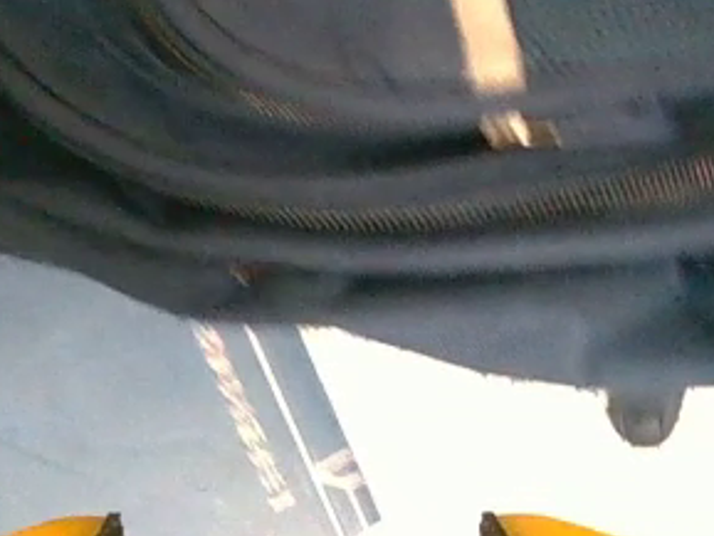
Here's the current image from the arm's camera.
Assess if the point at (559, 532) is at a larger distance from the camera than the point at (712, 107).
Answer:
Nope
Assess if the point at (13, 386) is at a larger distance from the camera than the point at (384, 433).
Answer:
Nope
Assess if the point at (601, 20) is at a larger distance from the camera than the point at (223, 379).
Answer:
Nope
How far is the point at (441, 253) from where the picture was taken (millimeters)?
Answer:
About 167 mm
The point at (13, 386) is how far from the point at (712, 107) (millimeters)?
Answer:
About 146 mm
